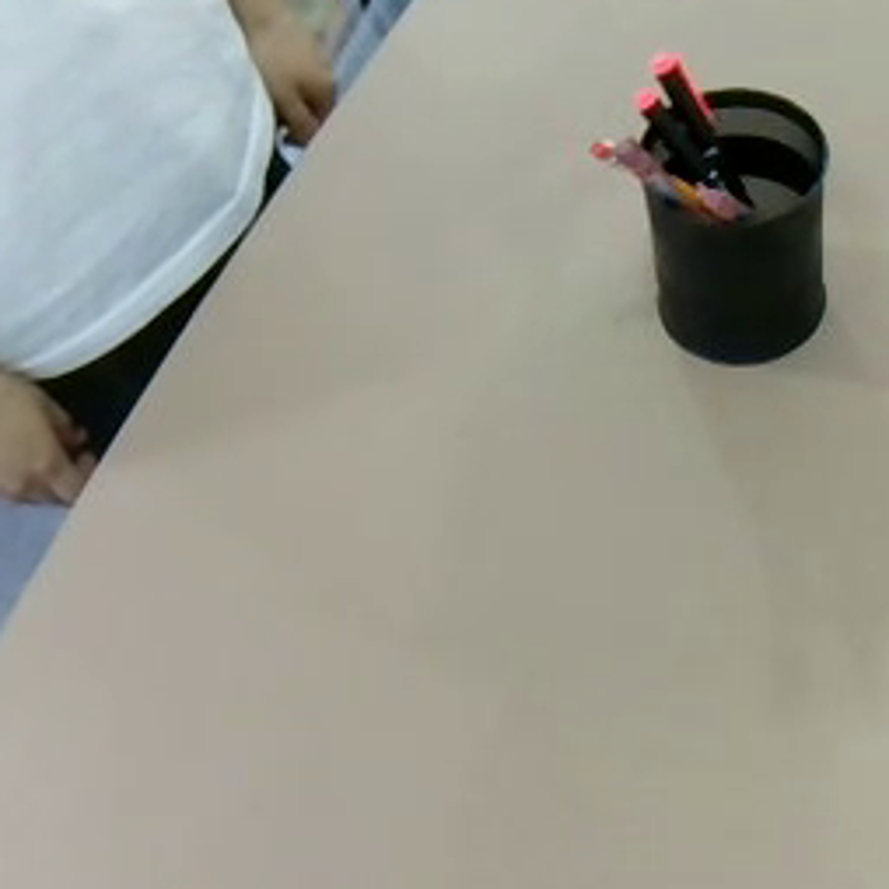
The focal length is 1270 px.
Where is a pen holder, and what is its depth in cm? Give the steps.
Location: (740, 281)
Edge pixels: (732, 362), (738, 93)
Size in pixels = √((738 − 732)² + (362 − 93)²) = 269 px
Real size ≈ 12.5 cm
Depth = focal length × real size ÷ size in pixels = 1270 × 12.5 ÷ 269 = 59.0 cm
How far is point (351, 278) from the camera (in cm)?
65.6
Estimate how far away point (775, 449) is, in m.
0.569
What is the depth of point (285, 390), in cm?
62.9
